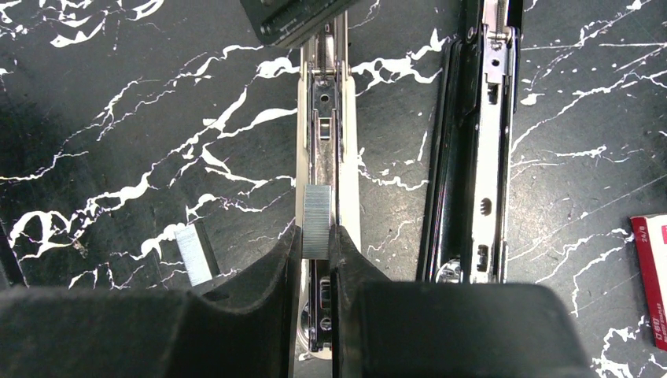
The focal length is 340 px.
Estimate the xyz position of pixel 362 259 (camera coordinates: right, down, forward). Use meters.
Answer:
(0.008, 0.020, 0.102)

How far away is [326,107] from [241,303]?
12.3 centimetres

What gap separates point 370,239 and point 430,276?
0.120 feet

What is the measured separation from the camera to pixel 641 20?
0.192m

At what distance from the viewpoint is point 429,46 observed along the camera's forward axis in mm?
196

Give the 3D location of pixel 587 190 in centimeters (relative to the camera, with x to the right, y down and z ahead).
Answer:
(13.9, -0.1, 18.4)

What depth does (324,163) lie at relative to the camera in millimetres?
170

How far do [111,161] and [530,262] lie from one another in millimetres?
244

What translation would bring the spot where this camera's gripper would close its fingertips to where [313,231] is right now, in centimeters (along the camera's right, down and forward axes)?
(-0.1, 0.0, 0.3)

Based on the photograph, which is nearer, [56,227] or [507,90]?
[507,90]

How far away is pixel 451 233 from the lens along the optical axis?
178 mm

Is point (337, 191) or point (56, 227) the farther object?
point (56, 227)

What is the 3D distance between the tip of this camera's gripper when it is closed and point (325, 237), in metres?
0.006

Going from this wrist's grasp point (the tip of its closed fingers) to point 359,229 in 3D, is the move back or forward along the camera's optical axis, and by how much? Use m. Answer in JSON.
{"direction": "forward", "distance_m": 0.037}

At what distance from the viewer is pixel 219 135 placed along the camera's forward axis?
19.7 cm

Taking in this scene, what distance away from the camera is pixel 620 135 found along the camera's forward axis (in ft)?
0.611

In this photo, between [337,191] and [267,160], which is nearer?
[337,191]

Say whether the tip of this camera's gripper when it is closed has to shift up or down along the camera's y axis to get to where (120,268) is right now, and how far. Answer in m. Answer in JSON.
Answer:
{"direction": "down", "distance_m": 0.026}

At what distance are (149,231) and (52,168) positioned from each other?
7.2cm

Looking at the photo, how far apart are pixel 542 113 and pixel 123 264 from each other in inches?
9.91

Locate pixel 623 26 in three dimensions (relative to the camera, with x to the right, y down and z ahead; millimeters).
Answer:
(164, -94, 192)

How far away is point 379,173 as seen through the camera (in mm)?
191

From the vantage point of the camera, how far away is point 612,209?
7.20 inches

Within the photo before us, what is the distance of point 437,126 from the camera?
0.616ft

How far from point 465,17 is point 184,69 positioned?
16.8cm
